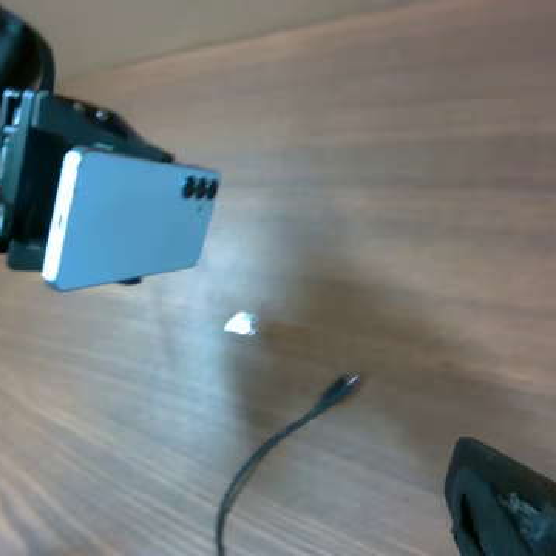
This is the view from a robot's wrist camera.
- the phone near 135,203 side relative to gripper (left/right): Left.
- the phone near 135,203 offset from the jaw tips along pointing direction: 192 millimeters.
